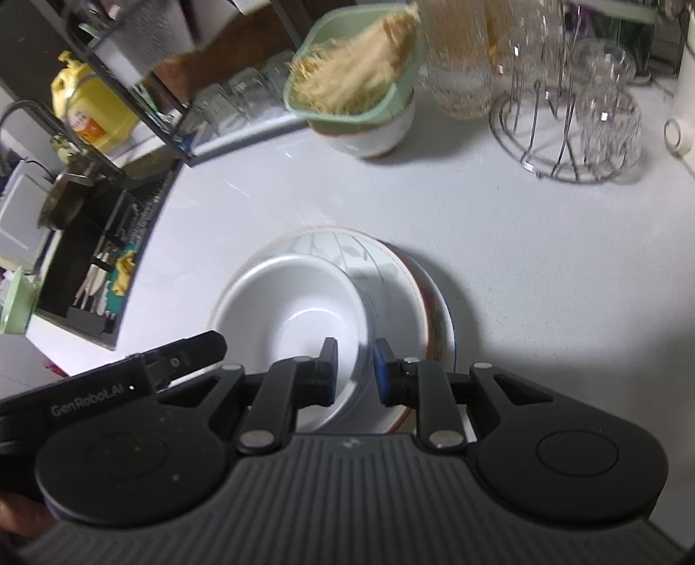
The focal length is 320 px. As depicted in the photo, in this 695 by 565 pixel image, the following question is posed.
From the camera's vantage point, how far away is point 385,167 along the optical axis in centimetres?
33.3

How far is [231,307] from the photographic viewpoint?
21.6 cm

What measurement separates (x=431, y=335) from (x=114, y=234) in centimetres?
73.9

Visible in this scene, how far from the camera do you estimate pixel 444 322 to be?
0.207 metres

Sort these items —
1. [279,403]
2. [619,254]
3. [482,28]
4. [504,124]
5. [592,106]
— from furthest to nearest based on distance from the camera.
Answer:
[504,124], [482,28], [619,254], [592,106], [279,403]

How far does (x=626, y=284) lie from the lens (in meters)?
0.196

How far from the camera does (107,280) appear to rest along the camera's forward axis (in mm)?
583

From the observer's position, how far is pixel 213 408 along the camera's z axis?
0.210ft

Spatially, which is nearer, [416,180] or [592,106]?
[592,106]

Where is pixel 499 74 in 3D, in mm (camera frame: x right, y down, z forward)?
(162, -212, 282)

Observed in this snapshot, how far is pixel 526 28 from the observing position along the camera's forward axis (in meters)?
0.214

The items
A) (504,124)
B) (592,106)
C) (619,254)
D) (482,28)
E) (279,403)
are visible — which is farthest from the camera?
(504,124)

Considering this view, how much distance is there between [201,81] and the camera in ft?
1.399

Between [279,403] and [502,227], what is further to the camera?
[502,227]

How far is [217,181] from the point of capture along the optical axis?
433 mm

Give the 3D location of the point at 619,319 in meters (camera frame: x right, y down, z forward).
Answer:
(0.213, 0.042, 0.188)

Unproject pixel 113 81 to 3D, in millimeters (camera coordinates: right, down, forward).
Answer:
(-347, -269, 313)

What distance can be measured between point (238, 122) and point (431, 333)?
460 millimetres

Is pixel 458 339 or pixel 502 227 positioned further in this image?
pixel 502 227

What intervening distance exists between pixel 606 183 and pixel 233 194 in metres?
0.444

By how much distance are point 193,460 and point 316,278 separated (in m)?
0.165

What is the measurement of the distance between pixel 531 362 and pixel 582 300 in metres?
0.067

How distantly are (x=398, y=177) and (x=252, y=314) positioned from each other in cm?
19.9
